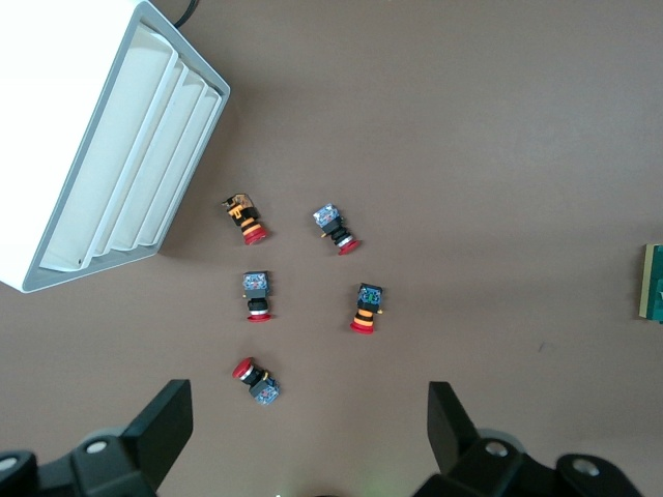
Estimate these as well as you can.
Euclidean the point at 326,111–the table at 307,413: 50 cm
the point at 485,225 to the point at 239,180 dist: 40 cm
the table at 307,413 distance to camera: 68 cm
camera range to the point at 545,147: 62 cm
